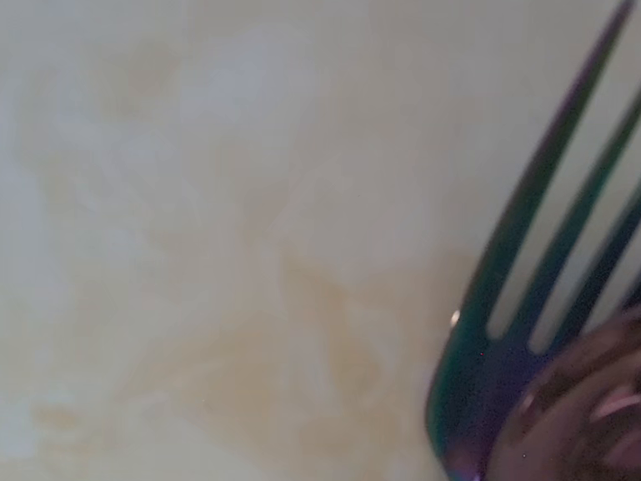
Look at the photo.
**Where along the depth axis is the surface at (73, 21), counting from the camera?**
0.081 m

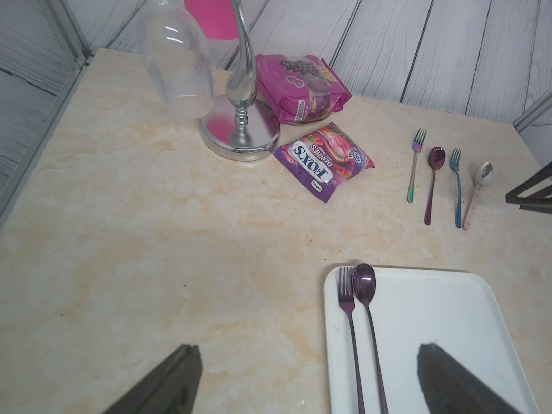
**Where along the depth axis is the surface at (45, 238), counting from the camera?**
0.309 m

